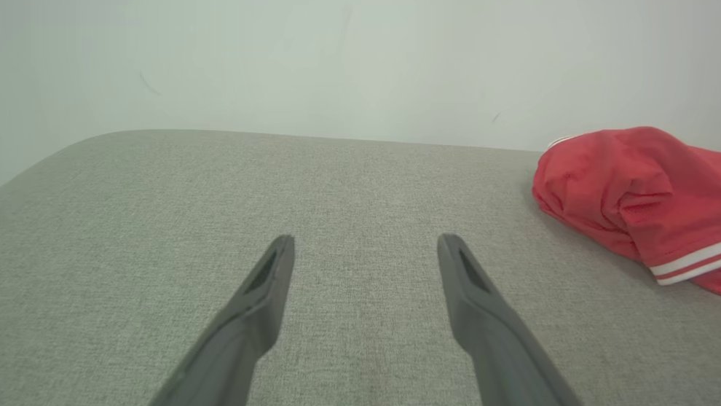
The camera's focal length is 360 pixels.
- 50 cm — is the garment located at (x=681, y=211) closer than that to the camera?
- Yes.
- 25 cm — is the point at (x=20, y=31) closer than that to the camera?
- No.
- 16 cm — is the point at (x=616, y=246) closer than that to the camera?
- No.
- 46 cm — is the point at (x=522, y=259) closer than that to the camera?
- Yes.
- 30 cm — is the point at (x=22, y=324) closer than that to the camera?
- Yes.
